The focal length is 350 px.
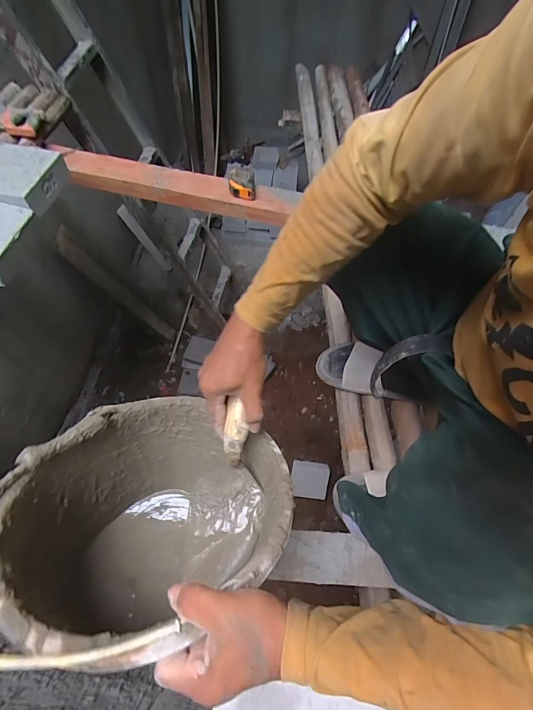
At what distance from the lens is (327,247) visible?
0.339 meters

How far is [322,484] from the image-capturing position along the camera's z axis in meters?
2.062

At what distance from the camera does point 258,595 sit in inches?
10.86

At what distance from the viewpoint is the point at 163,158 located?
167.7cm

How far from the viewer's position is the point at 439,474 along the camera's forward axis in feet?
0.853

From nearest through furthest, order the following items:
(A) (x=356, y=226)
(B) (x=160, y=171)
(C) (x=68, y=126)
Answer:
(A) (x=356, y=226) → (B) (x=160, y=171) → (C) (x=68, y=126)

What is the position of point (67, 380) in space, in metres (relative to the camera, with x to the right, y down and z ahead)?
(-1.184, 0.153, 2.081)

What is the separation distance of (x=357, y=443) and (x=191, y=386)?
1.905m

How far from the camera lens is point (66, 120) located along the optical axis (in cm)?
124.6

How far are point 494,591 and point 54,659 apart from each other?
29.2cm

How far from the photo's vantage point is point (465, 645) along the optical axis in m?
0.245

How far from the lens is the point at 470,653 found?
0.788ft

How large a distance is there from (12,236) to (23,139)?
450 mm

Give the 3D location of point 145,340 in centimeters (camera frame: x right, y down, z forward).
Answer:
(-85.8, -10.2, 246.5)

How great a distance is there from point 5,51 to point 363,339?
1.956 m

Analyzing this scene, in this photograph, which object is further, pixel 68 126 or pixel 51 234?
pixel 51 234

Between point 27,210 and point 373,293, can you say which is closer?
point 373,293

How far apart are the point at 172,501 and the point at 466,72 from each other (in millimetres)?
562

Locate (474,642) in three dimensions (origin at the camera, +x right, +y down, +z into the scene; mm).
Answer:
(146, 202, 245)

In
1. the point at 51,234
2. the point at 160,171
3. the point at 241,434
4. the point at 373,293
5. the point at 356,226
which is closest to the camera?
the point at 356,226

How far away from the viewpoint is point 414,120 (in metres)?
0.256

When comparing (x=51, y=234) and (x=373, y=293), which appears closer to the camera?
(x=373, y=293)

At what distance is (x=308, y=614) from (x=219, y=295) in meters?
2.148
